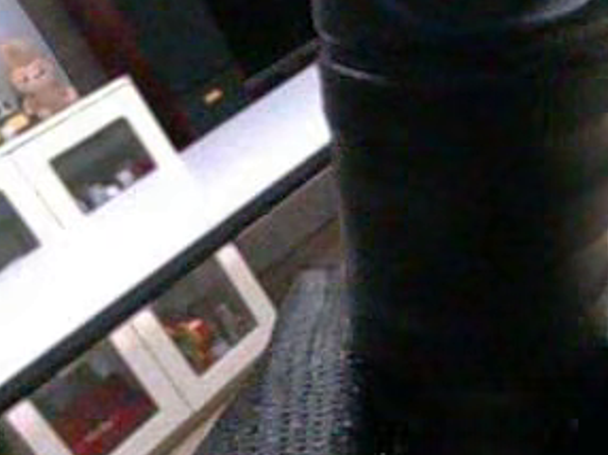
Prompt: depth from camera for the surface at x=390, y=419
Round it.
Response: roughly 3 inches

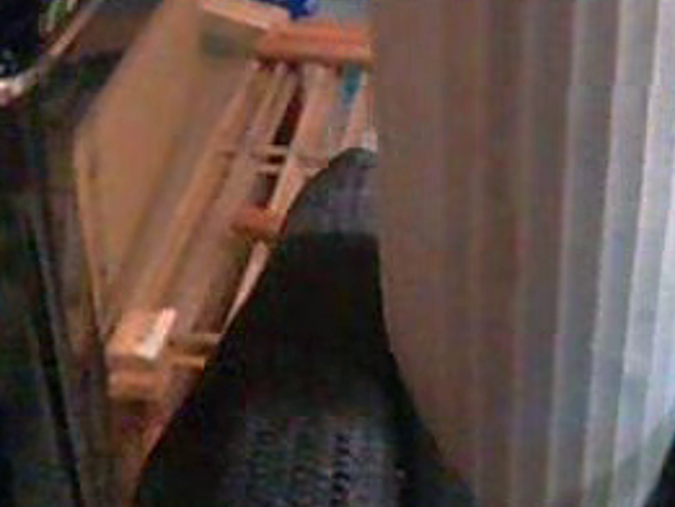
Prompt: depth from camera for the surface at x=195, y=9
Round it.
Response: roughly 42 inches

